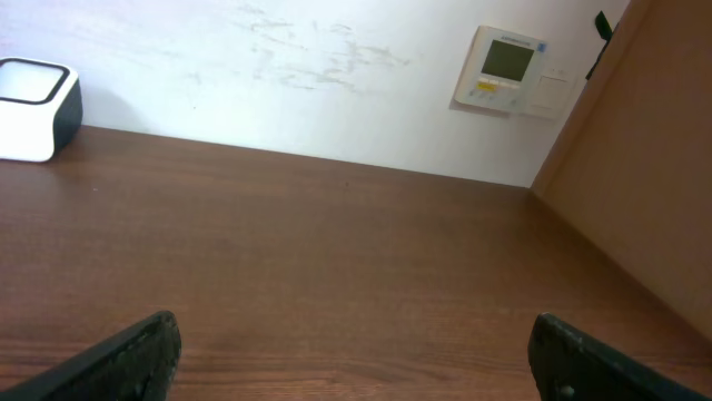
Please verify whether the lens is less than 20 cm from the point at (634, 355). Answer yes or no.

no

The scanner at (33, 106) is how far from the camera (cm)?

41.0 cm

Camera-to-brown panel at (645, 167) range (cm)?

55.0 cm

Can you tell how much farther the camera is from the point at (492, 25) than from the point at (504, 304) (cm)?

17.6 cm

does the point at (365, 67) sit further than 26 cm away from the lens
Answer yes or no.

yes

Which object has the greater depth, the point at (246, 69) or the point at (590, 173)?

the point at (590, 173)

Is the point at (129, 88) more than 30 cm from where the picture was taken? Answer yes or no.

yes

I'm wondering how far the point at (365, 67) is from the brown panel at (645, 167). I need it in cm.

46.1 cm

